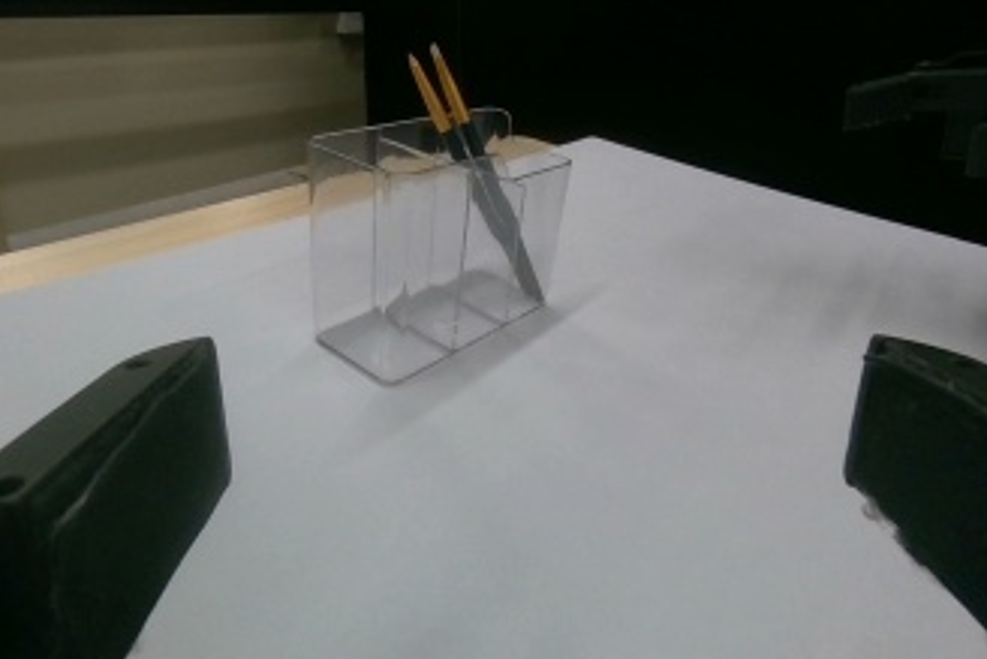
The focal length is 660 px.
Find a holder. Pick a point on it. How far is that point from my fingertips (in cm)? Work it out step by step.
Where the fingertips would meet: pixel (526, 362), depth: about 11.4 cm
Holder: pixel (431, 224), depth: about 26.9 cm
Forward = object depth - fingertip depth = 26.9 - 11.4 = 15.5 cm
Right of the fingertips: about -2.6 cm
Down from the fingertips: about -4.7 cm
Distance = sqrt(forward^2 + right^2 + down^2) = sqrt(15.5^2 + (-2.6)^2 + (-4.7)^2) = 16.4 cm
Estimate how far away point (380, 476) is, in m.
0.250
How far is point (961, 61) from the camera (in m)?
0.373
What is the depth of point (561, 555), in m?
0.225
